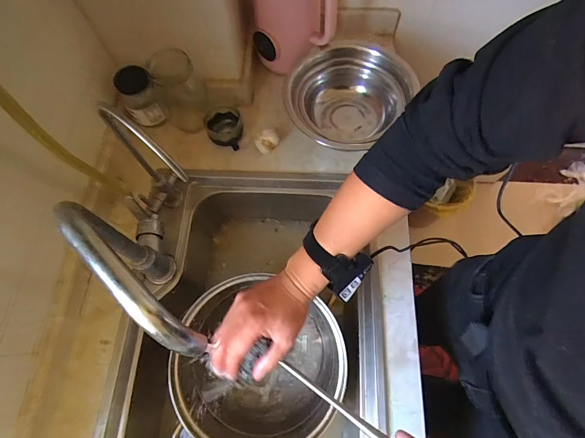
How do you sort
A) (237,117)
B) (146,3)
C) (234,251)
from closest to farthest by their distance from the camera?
(146,3)
(237,117)
(234,251)

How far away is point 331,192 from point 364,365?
33.2cm

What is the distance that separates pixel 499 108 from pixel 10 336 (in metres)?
0.659

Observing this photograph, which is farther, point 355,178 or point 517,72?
point 355,178

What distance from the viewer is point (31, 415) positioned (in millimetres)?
475

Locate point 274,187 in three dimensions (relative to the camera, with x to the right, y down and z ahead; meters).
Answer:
(-0.038, -0.066, 0.678)

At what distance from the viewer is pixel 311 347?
0.723 metres

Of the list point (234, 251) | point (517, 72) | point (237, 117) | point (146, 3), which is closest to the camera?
point (517, 72)

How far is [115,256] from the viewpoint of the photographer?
0.288m

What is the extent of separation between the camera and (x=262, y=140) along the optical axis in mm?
665

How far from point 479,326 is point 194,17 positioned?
664mm

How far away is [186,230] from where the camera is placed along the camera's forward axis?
0.638 m

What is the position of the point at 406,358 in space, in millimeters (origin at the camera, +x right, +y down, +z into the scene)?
(192, 235, 550)

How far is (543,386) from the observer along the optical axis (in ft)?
0.856

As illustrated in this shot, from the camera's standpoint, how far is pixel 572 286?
9.78 inches

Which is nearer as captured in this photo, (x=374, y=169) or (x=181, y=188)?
(x=374, y=169)

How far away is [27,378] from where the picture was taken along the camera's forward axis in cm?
49.0

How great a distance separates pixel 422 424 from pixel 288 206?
1.498ft

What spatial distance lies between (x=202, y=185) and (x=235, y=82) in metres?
0.237

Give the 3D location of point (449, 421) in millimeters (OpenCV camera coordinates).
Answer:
(325, 421, 677)

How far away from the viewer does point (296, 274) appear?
414 millimetres

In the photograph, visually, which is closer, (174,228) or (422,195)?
(422,195)

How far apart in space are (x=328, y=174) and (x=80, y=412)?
1.973 ft
